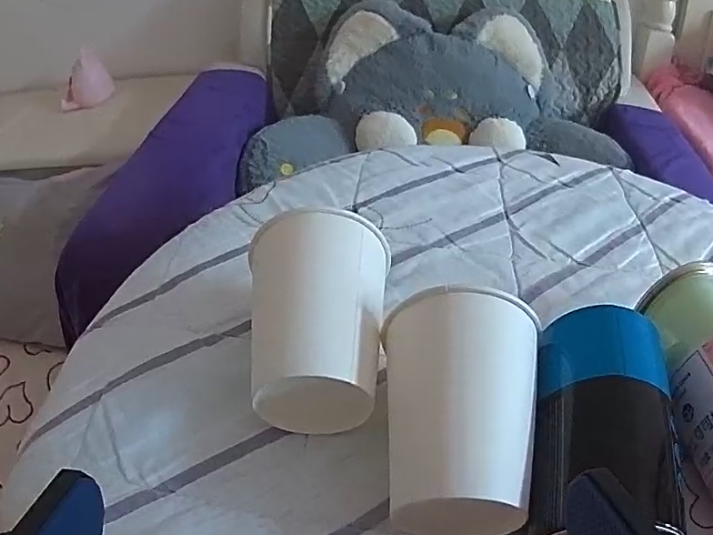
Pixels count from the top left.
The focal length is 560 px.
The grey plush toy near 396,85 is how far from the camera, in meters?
0.837 meters, roughly.

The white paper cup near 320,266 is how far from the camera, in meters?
0.246 meters, roughly.

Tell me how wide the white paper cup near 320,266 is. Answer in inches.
That'd be about 2.2 inches.

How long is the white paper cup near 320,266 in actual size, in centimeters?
Approximately 10.3 centimeters.

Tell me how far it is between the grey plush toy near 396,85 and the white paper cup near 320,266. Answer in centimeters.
Best guess: 69.1 centimeters.

